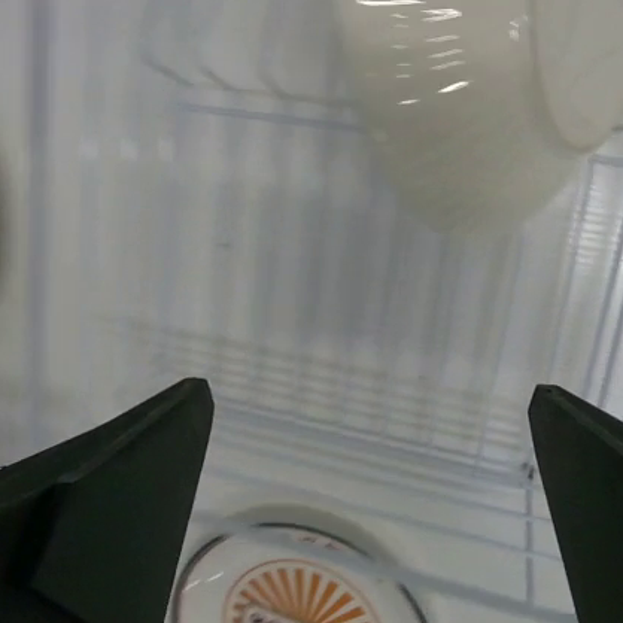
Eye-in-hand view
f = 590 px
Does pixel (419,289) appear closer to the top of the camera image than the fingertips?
Yes

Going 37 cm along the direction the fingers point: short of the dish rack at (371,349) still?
No

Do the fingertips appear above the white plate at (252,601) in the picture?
Yes

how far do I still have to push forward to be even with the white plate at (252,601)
4.1 cm

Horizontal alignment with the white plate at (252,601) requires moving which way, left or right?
Left

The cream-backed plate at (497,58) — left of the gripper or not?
No

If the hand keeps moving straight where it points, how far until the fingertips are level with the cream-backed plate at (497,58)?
8.8 cm

